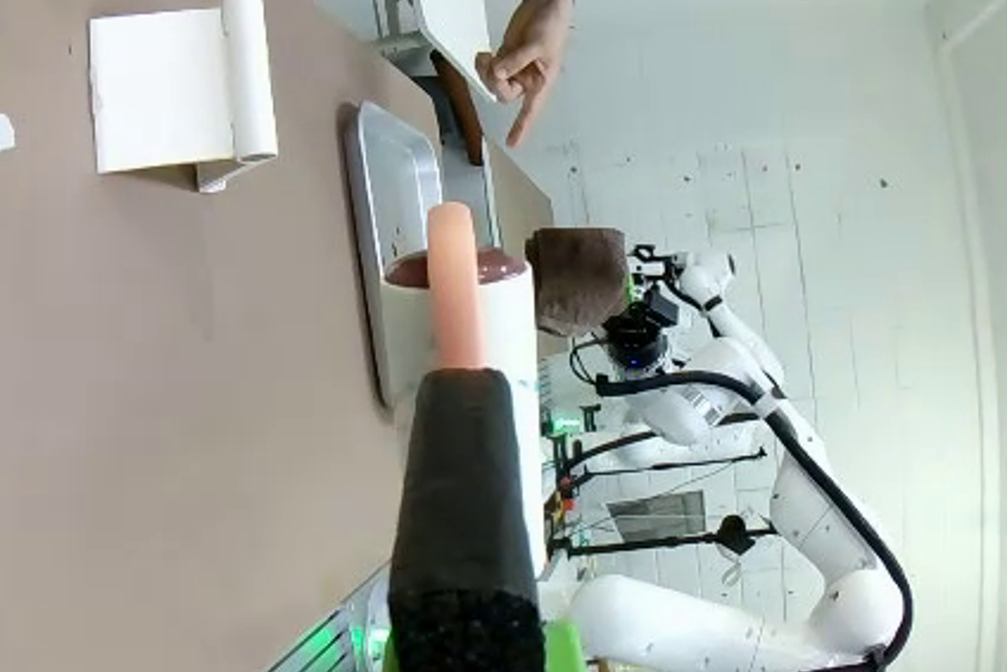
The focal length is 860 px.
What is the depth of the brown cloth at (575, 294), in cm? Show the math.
True span ≈ 12.7 cm
Edge pixels: (575, 229), (575, 333)
Span in the image = 333 - 229 = 104 px
Depth = focal length × true span / span in the image = 860 × 12.7 / 104 = 105.0 cm
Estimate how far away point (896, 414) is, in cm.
380.8
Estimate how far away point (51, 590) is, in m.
0.404
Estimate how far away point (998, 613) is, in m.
3.712
